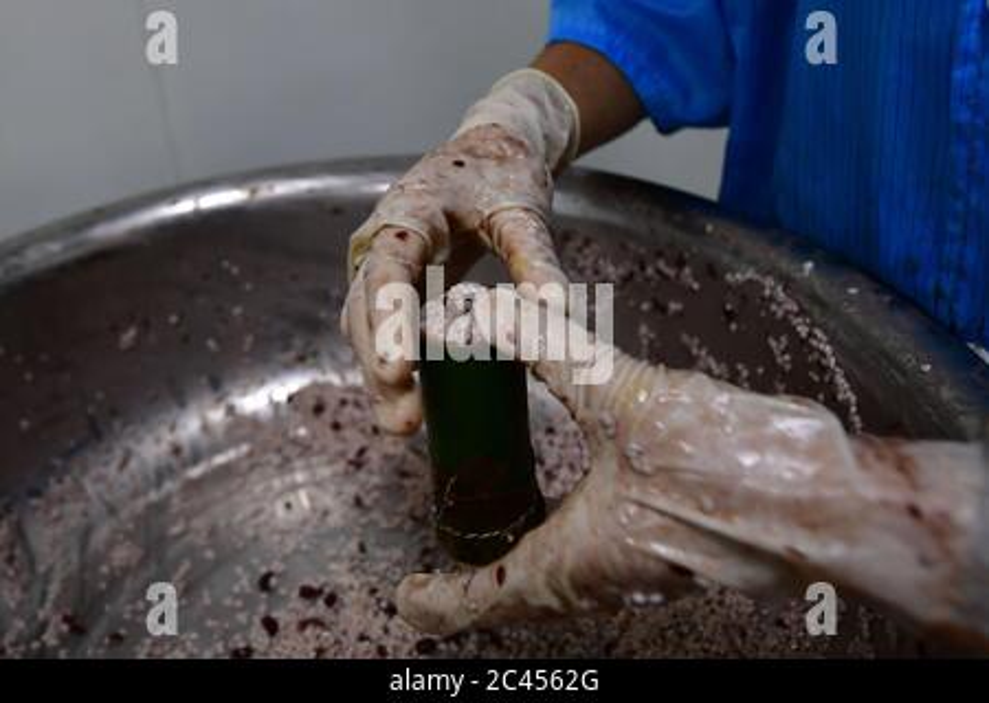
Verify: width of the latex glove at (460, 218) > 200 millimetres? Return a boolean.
false

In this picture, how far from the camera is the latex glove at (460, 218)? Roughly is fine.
approximately 924 millimetres

